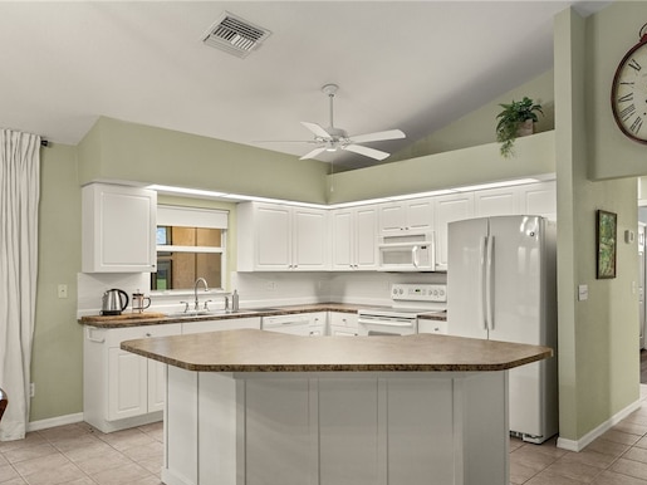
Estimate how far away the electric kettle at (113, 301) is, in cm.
454.7
